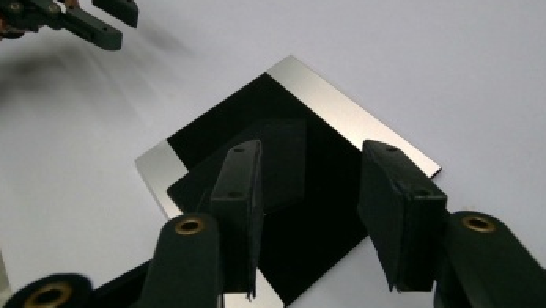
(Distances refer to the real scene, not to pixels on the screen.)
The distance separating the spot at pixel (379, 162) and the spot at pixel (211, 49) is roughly 27.5 cm.
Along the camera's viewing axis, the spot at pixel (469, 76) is 25.5 cm out.
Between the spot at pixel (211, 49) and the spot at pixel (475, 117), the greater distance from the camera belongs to the spot at pixel (211, 49).
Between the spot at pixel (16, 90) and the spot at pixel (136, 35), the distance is 13.1 cm.
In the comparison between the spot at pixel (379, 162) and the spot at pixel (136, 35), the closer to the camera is the spot at pixel (379, 162).
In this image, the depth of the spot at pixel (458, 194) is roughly 21.0 cm.
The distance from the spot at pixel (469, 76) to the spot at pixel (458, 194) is 10.3 cm.
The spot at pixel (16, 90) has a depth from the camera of 34.9 cm.
